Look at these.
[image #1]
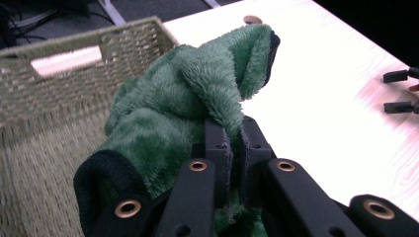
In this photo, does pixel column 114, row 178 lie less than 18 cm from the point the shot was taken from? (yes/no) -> yes
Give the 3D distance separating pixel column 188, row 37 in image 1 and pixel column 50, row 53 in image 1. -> 27.5 cm
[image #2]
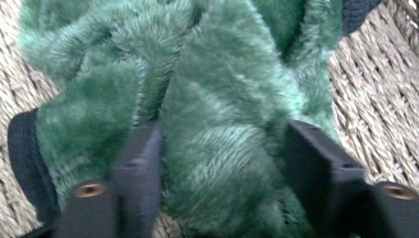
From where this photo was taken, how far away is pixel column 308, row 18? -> 11.3 cm
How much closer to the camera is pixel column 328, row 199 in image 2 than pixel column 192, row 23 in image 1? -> 42.8 cm
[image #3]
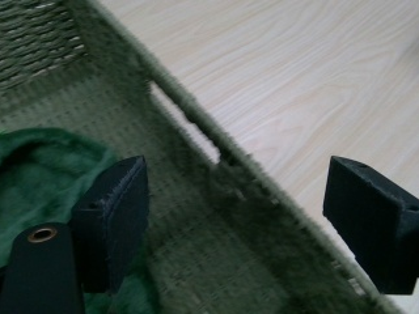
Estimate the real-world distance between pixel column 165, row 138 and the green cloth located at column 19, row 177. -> 13.2 cm
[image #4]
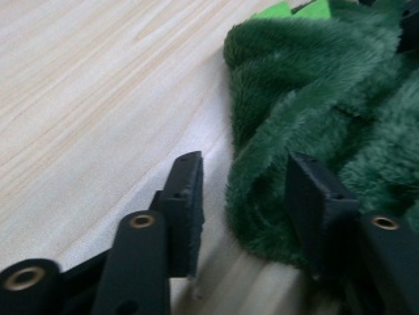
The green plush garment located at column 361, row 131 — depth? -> 9.4 cm
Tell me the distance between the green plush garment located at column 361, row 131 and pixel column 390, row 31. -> 4.3 cm
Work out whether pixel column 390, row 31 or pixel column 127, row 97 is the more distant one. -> pixel column 127, row 97
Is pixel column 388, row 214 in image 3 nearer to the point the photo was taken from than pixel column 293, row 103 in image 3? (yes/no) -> yes
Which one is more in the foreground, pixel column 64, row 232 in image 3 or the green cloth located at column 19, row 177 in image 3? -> pixel column 64, row 232 in image 3
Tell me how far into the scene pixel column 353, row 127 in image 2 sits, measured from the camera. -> 15.1 cm
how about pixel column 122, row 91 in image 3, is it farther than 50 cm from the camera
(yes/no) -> no
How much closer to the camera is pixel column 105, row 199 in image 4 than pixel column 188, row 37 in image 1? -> 35.6 cm
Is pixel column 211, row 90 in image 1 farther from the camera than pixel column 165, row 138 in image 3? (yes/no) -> no
